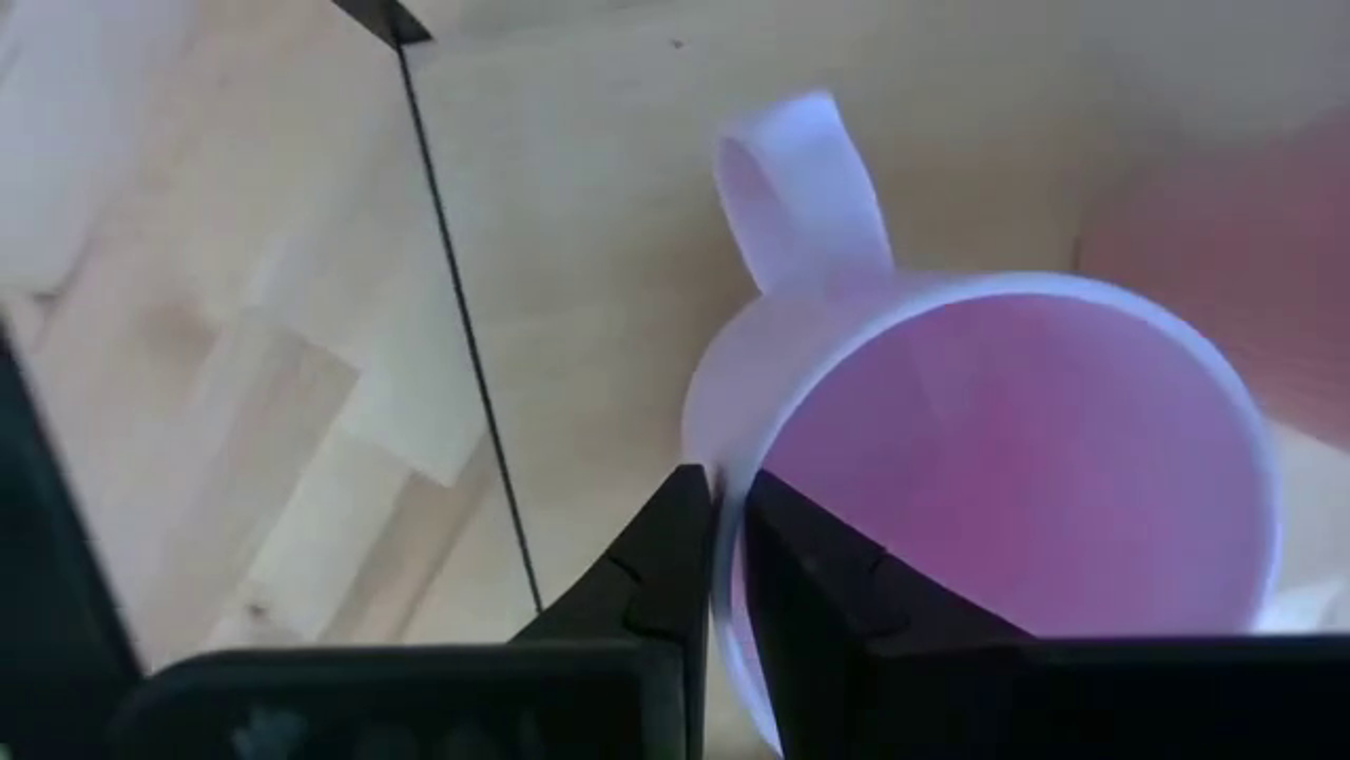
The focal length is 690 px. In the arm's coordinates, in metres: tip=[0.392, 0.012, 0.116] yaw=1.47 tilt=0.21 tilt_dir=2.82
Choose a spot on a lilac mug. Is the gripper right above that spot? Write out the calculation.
Lilac mug: at (992, 465)
Where the gripper would land: (687, 377)
Error right in the picture ≈ 0.059 m
Error up in the picture ≈ -0.005 m
Picture right, in the arm's axes = (cos(yaw), sin(yaw)) = (cos(1.47), sin(1.47)) = (0.101, 0.995)
Picture up, in the arm's axes = (-sin(yaw), cos(yaw)) = (-0.995, 0.101)
Move = error right × picture right + error up × picture up = 0.059 × (0.101, 0.995) + (-0.005) × (-0.995, 0.101) = (0.011, 0.058) m
Goal = tip + move = (0.392, 0.012) + (0.011, 0.058) = (0.403, 0.070) m
Distance to move = √(0.011² + 0.058²) = 0.059 m
Lined up (within 0.02 m)? 0.059 ≥ 0.02, so no
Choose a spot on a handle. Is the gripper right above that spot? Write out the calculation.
Handle: at (800, 188)
Where the gripper would land: (687, 377)
Error right in the picture ≈ 0.014 m
Error up in the picture ≈ 0.050 m
Picture right, in the arm's axes = (cos(yaw), sin(yaw)) = (cos(1.47), sin(1.47)) = (0.101, 0.995)
Picture up, in the arm's axes = (-sin(yaw), cos(yaw)) = (-0.995, 0.101)
Move = error right × picture right + error up × picture up = 0.014 × (0.101, 0.995) + 0.050 × (-0.995, 0.101) = (-0.048, 0.019) m
Goal = tip + move = (0.392, 0.012) + (-0.048, 0.019) = (0.344, 0.031) m
Distance to move = √((-0.048)² + 0.019²) = 0.052 m
Lined up (within 0.02 m)? 0.052 ≥ 0.02, so no
